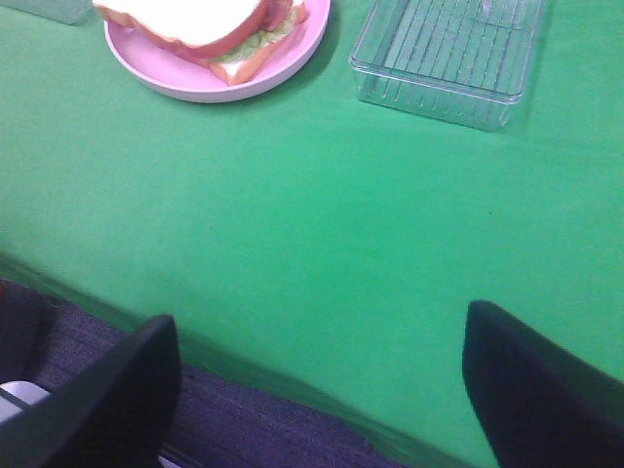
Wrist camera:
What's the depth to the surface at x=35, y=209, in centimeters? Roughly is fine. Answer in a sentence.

The surface at x=35, y=209 lies at roughly 40 centimeters from the camera.

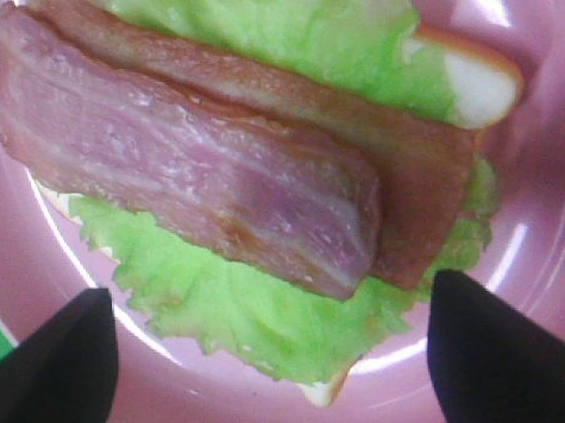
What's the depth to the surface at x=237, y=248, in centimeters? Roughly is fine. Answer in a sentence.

The surface at x=237, y=248 lies at roughly 16 centimeters from the camera.

